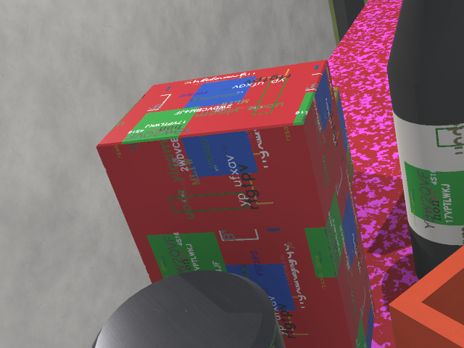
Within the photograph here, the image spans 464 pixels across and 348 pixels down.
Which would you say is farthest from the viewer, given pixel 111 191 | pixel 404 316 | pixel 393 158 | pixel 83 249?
pixel 111 191

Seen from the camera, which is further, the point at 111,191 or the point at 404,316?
the point at 111,191

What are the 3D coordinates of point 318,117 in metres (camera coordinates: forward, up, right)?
(0.260, 0.024, 0.037)

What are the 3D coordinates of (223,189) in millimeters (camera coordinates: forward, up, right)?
(261, -7, -4)

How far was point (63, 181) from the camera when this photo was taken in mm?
652

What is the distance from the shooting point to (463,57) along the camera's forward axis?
28.4 centimetres

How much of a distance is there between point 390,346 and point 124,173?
0.180 meters

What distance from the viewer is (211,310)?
0.762ft

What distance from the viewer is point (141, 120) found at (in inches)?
11.02

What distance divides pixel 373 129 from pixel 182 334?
0.385 meters

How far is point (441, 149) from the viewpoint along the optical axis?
1.009ft

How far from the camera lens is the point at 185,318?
23.2cm

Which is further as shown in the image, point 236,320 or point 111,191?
point 111,191

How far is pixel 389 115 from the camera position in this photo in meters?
0.580

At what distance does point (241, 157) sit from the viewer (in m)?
0.250

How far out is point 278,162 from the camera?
246 mm

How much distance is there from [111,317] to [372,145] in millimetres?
352

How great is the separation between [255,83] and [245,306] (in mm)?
107

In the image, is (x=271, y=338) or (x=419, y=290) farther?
(x=419, y=290)

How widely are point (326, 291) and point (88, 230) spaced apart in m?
0.460

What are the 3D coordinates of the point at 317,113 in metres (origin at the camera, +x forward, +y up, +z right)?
(0.259, 0.026, 0.037)

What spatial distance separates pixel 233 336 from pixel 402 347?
3.63 inches

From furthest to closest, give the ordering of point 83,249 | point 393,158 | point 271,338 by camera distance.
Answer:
point 83,249 → point 393,158 → point 271,338
